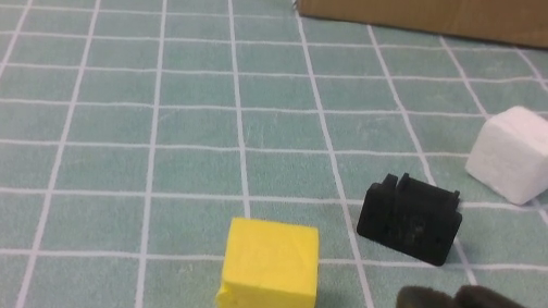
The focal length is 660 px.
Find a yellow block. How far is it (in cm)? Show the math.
Location: (268, 281)
Endpoints: (221, 274), (317, 292)
Apparent size = √((317 - 221)² + (292 - 274)²) = 98 px
Actual size ≈ 3.5 cm
Depth = focal length · actual size / apparent size = 660 · 3.5 / 98 = 23.6 cm
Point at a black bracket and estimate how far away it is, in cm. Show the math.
Location: (409, 221)
Endpoints: (397, 251), (423, 181)
Apparent size = √((423 - 397)² + (251 - 181)²) = 75 px
Actual size ≈ 3.3 cm
Depth = focal length · actual size / apparent size = 660 · 3.3 / 75 = 29.0 cm
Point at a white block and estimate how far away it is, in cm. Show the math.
Location: (510, 154)
Endpoints: (493, 189), (542, 117)
Apparent size = √((542 - 493)² + (189 - 117)²) = 87 px
Actual size ≈ 4.1 cm
Depth = focal length · actual size / apparent size = 660 · 4.1 / 87 = 31.1 cm
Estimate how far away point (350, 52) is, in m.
0.441
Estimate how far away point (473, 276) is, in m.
0.292
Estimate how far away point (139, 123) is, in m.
0.372
